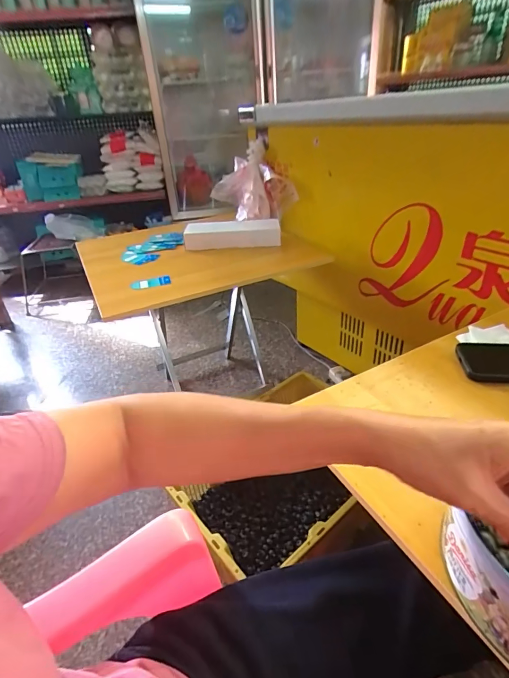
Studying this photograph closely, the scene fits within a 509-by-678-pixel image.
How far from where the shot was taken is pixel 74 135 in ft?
6.799

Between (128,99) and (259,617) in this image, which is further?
(128,99)

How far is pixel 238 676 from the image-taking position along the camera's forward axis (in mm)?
355

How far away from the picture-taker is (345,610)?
400 millimetres

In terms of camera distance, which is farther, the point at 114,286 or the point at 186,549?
the point at 114,286

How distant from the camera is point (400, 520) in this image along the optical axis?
14.37 inches

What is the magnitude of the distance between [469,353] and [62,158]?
234.4cm

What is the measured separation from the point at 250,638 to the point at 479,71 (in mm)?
2262

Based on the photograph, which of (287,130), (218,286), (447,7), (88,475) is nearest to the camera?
(88,475)

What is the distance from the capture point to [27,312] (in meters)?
2.025

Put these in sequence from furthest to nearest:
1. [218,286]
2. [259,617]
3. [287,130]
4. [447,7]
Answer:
[447,7]
[287,130]
[218,286]
[259,617]

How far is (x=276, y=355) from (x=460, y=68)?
162.3 centimetres

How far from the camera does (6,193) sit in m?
2.173

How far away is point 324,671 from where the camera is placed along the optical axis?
14.40 inches

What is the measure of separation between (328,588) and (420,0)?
235.7 centimetres

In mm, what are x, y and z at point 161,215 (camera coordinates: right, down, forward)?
(-557, -738, 2238)

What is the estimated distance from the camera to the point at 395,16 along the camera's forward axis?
5.742 ft

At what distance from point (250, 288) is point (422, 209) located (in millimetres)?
1052

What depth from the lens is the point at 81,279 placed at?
7.703 feet

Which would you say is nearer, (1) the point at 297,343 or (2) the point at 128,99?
(1) the point at 297,343

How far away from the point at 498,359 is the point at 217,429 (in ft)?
1.430

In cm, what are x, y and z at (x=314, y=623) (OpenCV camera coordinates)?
(6.2, 29.8, 39.2)

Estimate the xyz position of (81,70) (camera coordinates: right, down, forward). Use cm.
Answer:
(-100.6, -157.1, 218.4)
